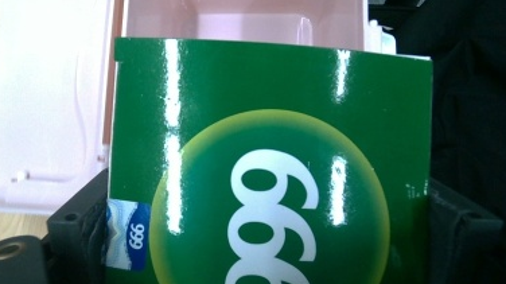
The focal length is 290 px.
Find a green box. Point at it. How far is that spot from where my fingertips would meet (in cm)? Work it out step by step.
Where the fingertips would meet: pixel (251, 175), depth ~ 11.2 cm
Green box: pixel (271, 152), depth ~ 7.2 cm
Ahead = object depth - fingertip depth = 7.2 - 11.2 = -4.0 cm
Right of the fingertips ~ 0.1 cm
Down from the fingertips ~ -0.8 cm
Total distance = sqrt(ahead**2 + right**2 + down**2) = sqrt((-4.0)**2 + 0.1**2 + (-0.8)**2) = 4.1 cm
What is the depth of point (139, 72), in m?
0.072
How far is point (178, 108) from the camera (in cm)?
7.2
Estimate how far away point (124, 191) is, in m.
0.072
